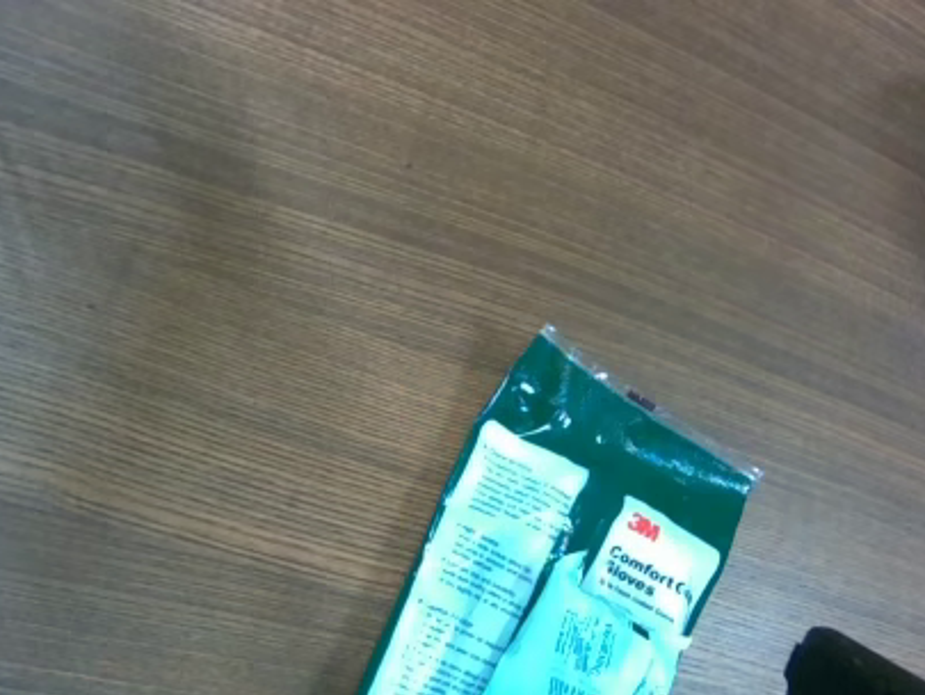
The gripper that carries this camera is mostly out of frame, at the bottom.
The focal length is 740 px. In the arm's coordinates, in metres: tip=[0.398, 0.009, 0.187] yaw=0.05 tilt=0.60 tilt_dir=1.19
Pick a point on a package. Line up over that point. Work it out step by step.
Package: pixel (590, 510)
Spot straight below the gripper: (256, 539)
Error right in the image: about 0.138 m
Error up in the image: about 0.011 m
Image right, in the arm's axes = (cos(yaw), sin(yaw)) = (cos(0.05), sin(0.05)) = (0.999, 0.050)
Image up, in the arm's axes = (-sin(yaw), cos(yaw)) = (-0.050, 0.999)
Move = error right * image right + error up * image up = 0.138 * (0.999, 0.050) + 0.011 * (-0.050, 0.999) = (0.137, 0.018) m
Goal = tip + move = (0.398, 0.009) + (0.137, 0.018) = (0.535, 0.027) m
Length of the move = sqrt(0.137^2 + 0.018^2) = 0.138 m
Lined up before the move (within 0.02 m)? 0.138 >= 0.02, so no
